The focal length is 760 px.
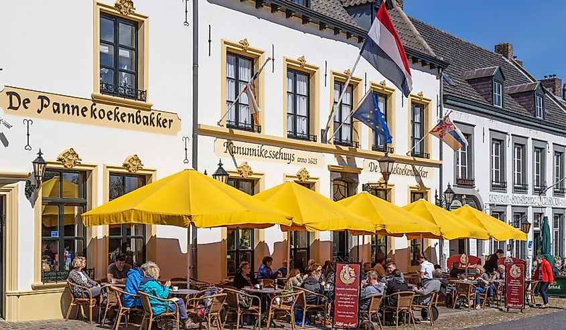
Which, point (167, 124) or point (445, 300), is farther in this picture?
point (445, 300)

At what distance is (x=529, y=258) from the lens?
102ft

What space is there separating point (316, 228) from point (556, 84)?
32324 millimetres

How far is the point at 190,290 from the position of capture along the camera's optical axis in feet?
41.4

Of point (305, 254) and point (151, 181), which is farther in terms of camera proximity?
point (305, 254)

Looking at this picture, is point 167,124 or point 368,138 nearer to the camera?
point 167,124

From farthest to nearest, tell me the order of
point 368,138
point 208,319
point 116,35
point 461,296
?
point 368,138
point 461,296
point 116,35
point 208,319

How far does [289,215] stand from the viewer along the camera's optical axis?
1426 centimetres

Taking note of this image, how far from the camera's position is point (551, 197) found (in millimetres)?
33156

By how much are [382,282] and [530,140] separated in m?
18.6

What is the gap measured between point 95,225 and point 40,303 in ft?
6.07

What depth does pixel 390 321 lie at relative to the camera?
50.4 ft

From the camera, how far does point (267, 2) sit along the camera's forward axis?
1820cm

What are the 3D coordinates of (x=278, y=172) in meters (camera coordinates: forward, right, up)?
(18.70, -0.10, -0.18)

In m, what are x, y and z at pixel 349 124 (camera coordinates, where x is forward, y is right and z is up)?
(21.48, 1.88, 1.14)

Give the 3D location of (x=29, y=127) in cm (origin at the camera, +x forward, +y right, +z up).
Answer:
(1331, -444, 66)

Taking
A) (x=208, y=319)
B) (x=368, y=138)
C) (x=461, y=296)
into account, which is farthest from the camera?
(x=368, y=138)

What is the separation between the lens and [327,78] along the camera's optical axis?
20375 millimetres

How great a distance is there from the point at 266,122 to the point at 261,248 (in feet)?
9.90

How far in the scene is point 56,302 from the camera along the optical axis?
13508 mm

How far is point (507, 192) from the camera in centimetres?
2962

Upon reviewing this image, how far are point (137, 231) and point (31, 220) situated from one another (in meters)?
2.57

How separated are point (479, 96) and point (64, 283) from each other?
19834mm
